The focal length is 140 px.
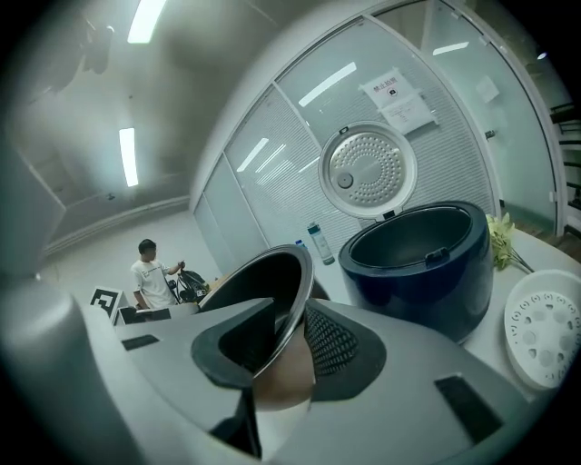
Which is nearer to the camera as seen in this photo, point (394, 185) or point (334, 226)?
point (394, 185)

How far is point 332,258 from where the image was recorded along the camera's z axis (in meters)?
0.770

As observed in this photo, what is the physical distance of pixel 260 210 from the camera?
161.7 cm

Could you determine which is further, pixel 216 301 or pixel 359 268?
pixel 216 301

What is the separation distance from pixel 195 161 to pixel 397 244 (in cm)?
310.4

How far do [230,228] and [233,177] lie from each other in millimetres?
853

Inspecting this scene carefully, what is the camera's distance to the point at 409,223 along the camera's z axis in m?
0.276

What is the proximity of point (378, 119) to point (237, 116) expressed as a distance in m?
1.541

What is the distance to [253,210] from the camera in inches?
66.42

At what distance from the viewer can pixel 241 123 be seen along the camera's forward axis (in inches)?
52.67

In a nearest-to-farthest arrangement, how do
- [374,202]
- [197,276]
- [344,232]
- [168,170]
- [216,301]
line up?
1. [216,301]
2. [374,202]
3. [344,232]
4. [197,276]
5. [168,170]

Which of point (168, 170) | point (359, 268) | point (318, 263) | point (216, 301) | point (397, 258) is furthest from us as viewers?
point (168, 170)

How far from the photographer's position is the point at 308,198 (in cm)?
121.4

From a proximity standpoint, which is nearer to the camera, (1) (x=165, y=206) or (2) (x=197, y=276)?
(2) (x=197, y=276)

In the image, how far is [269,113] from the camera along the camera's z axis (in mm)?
1119

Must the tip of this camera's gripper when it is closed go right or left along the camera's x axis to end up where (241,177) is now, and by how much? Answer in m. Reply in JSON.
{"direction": "left", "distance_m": 0.591}

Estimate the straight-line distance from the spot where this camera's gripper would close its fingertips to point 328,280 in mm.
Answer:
563

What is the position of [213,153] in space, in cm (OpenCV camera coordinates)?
(-116.6, -120.4, 180.0)

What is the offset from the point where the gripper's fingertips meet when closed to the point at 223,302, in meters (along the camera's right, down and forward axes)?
(-0.104, 0.068, 0.099)

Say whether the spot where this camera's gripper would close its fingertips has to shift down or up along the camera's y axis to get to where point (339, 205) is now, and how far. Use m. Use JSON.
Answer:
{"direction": "up", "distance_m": 0.128}

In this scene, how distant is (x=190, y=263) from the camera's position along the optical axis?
2773mm

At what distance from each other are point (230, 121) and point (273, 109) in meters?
0.742

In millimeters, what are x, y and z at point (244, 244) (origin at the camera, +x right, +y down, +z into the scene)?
(-693, 202, 2069)

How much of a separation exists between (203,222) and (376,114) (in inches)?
131.23

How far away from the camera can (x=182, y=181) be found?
2648 millimetres

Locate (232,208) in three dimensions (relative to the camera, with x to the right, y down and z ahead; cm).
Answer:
(-83.7, -34.7, 193.9)

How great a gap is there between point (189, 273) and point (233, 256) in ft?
3.061
